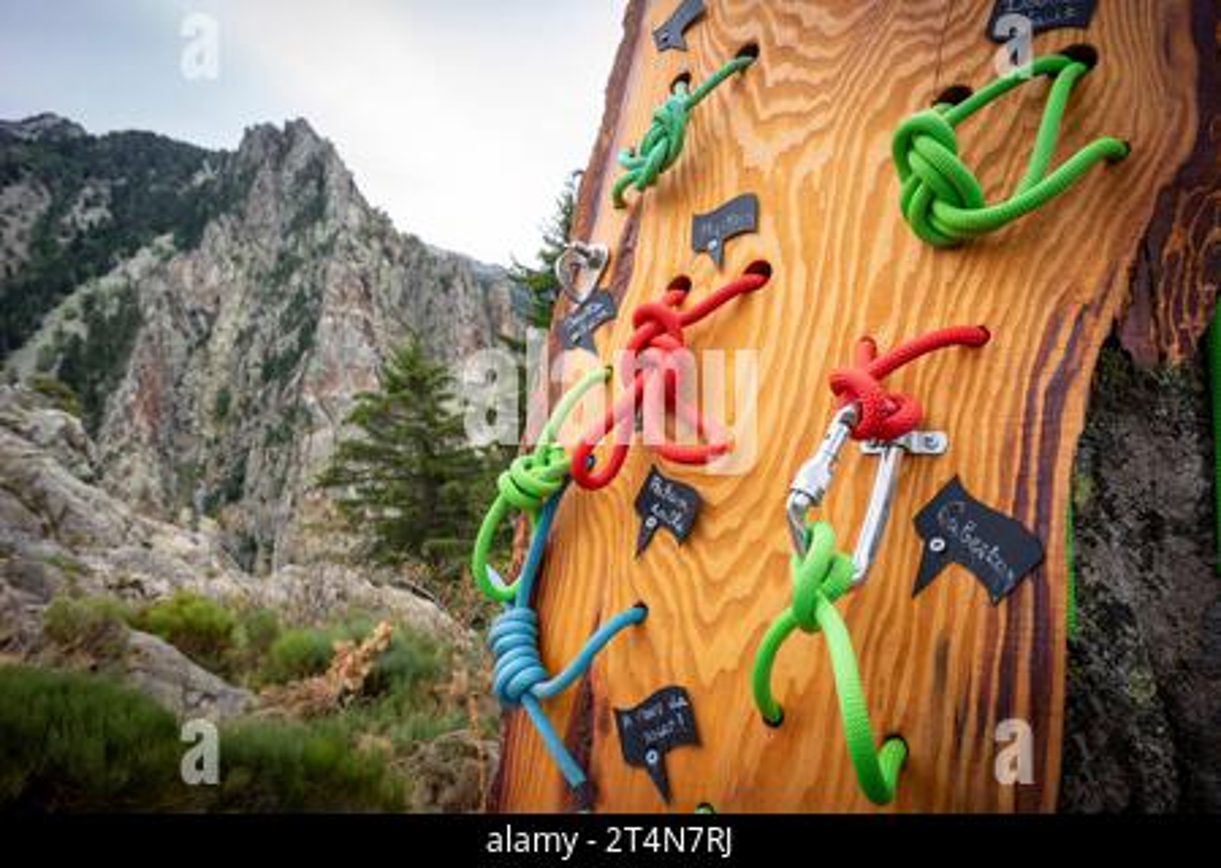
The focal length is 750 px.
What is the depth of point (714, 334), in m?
0.520
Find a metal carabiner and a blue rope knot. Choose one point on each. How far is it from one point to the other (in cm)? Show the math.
Metal carabiner: at (880, 495), depth ≈ 39.1 cm
Blue rope knot: at (525, 627), depth ≈ 53.4 cm
Gap across the image ≈ 22.8 cm
Depth gap = 53.4 − 39.1 = 14.3 cm
Straight-line distance = √(gap across the image² + depth gap²) = √(22.8² + 14.3²) = 26.9 cm
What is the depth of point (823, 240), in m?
0.482
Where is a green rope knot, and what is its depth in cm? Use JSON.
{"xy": [828, 622], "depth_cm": 35.2}
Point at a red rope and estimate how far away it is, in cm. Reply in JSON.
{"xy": [668, 367], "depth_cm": 51.1}
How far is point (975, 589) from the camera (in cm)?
36.7
